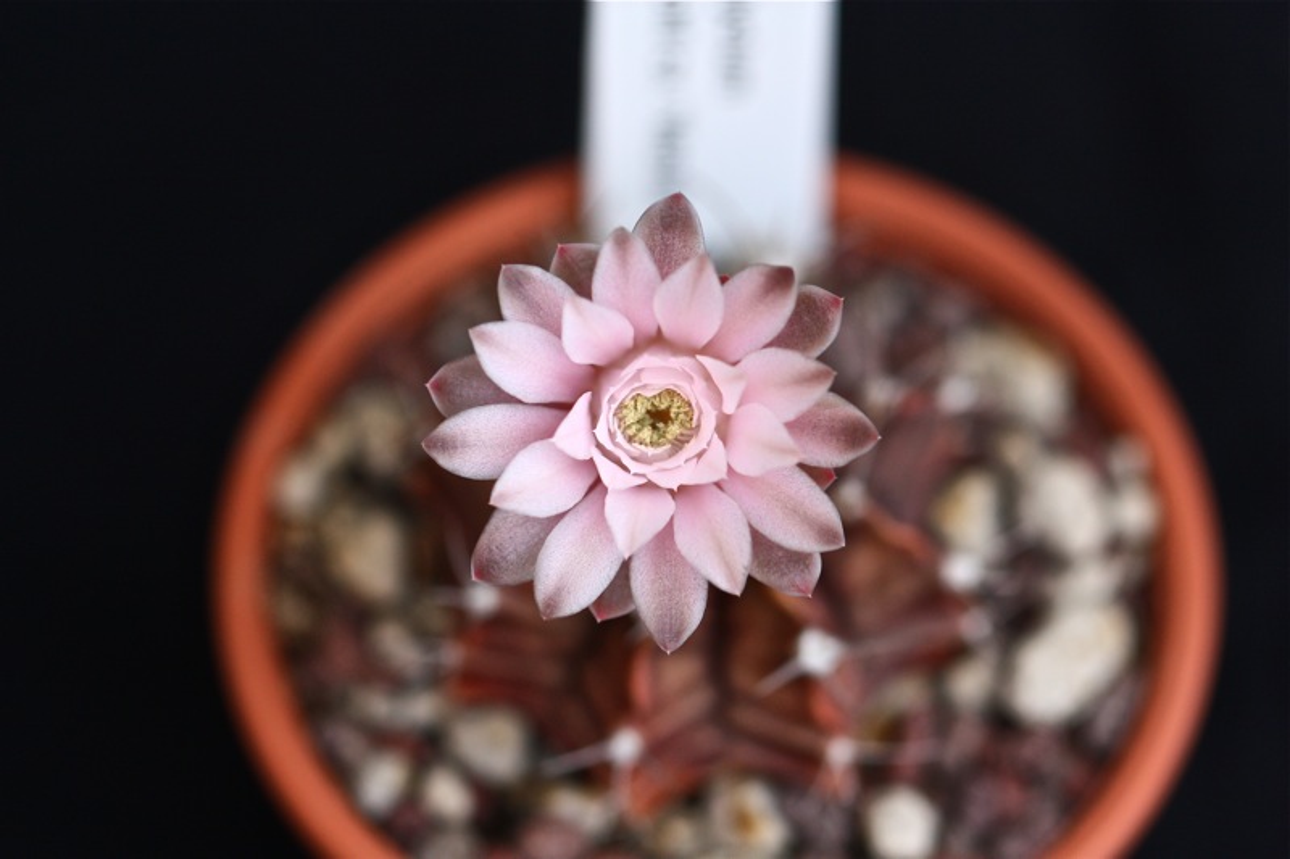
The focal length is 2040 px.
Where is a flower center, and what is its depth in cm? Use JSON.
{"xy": [655, 418], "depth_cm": 12.4}
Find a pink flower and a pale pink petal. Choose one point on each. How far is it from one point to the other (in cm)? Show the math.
Pink flower: pixel (650, 427), depth: about 12.3 cm
Pale pink petal: pixel (489, 437), depth: about 12.2 cm
Offset across the image: about 1.0 cm
Depth offset = 12.3 - 12.2 = 0.1 cm
Total distance = sqrt(offset across the image^2 + depth offset^2) = sqrt(1.0^2 + 0.1^2) = 1.0 cm
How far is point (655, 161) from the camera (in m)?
0.176
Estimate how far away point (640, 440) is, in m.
0.123
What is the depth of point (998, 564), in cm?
18.3
